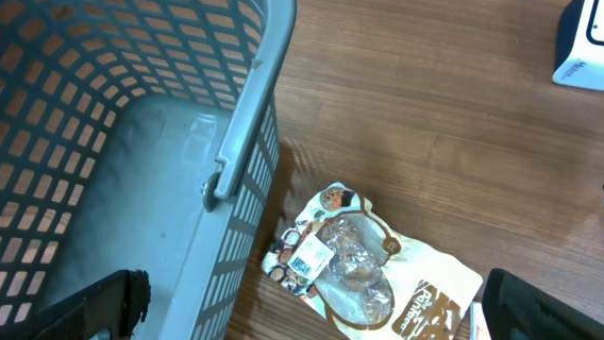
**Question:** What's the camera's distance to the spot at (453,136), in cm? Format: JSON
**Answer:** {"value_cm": 46.8}

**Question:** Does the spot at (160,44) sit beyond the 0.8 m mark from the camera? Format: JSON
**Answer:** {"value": false}

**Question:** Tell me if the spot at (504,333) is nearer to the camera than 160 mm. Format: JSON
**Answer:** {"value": true}

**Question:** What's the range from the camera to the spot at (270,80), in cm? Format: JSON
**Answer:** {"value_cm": 19.7}

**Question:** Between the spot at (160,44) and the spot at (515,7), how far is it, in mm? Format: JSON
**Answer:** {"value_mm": 514}

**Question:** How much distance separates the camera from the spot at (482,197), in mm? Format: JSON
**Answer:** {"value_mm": 443}

